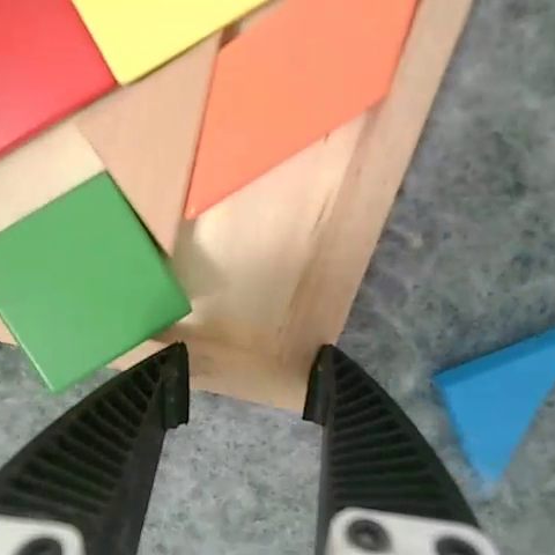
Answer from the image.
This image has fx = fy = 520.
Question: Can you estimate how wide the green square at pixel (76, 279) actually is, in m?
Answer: 0.037

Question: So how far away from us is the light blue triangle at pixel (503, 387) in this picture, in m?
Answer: 0.131

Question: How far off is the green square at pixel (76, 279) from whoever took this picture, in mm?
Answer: 114

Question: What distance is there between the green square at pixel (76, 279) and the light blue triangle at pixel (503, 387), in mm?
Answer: 106

